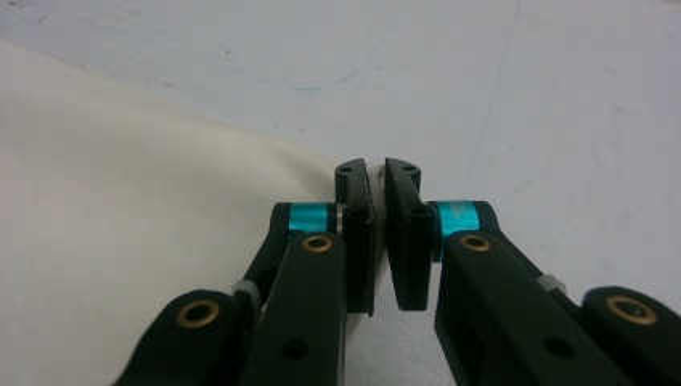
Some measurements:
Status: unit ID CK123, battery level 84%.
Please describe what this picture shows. A black robotic gripper with teal accents holds the edge of a cream-coloured cloth above a pale, marked surface.
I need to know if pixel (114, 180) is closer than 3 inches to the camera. Nope.
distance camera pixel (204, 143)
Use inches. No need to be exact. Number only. 6
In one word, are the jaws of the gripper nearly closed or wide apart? Closed
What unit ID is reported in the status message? The reported unit ID is CK123.
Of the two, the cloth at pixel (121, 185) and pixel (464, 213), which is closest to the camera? pixel (464, 213)
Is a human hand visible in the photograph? No, none is visible.
